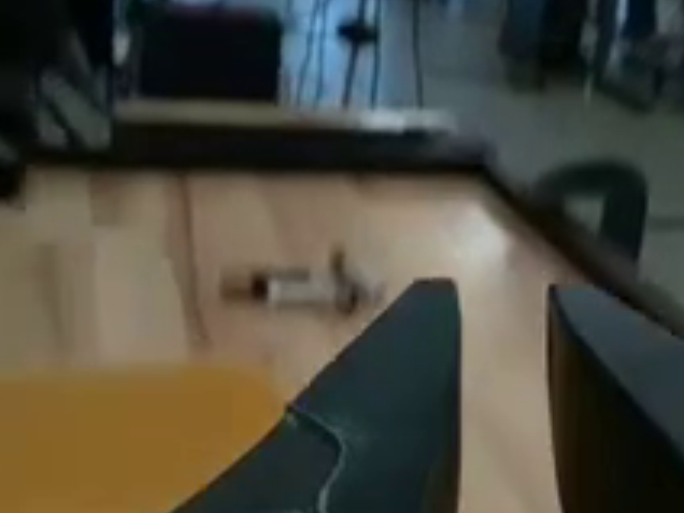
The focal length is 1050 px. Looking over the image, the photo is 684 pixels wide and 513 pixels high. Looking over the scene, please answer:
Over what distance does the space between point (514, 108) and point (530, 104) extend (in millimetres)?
133

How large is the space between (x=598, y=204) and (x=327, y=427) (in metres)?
0.696

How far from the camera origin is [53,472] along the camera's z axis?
0.387 m

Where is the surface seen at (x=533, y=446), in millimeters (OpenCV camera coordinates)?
(85, 83, 468)

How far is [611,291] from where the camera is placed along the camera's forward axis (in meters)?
0.625

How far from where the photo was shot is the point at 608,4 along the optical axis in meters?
5.136

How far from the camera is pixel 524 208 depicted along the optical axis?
73.2 centimetres

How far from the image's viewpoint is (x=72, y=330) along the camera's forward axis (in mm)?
527

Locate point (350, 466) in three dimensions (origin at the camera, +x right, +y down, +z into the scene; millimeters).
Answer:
(1, 13, 68)

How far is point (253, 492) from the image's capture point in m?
0.066

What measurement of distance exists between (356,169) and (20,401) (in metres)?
0.450

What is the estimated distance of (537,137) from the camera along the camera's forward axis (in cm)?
418.6

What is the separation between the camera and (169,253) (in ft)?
2.040

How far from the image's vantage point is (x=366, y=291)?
592 millimetres

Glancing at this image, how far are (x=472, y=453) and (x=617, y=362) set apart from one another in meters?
0.386

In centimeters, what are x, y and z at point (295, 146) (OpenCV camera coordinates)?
(-3.4, -8.5, 79.6)
